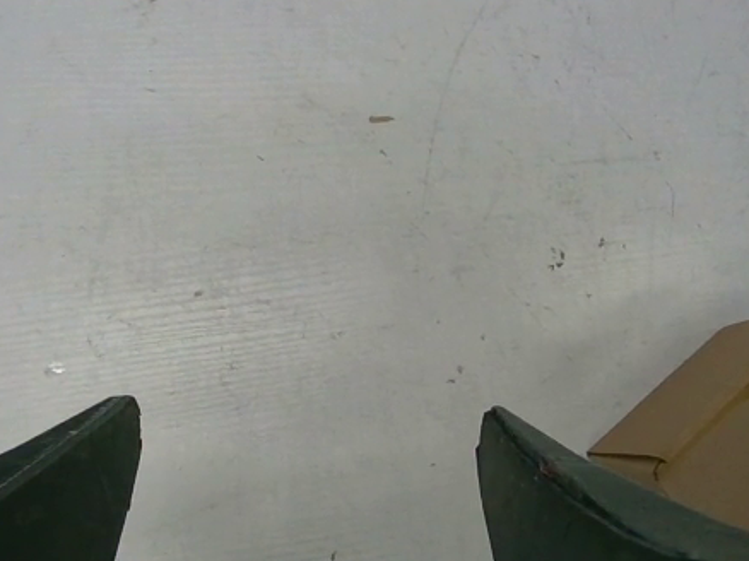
Prompt: Check the distance from my fingertips to the box at (736,436). In centimeters, please.
Response: roughly 21.7 cm

